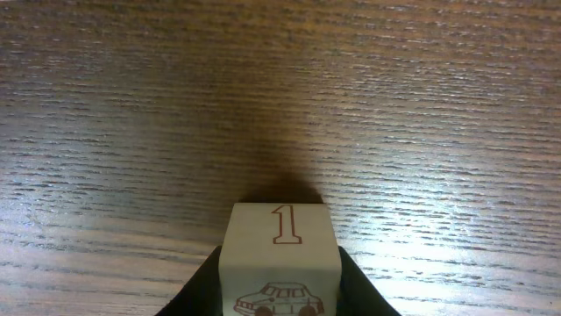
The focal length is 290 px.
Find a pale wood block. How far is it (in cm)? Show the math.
Position in the image: (279, 266)
Edges: (219, 259), (339, 259)
Apparent span = 339 - 219 = 120 px
Actual span ≈ 3.1 cm
Distance = focal length * actual span / apparent span = 290 * 3.1 / 120 = 7.5 cm
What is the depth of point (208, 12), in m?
0.08
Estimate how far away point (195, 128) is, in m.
0.09
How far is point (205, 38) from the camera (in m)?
0.08
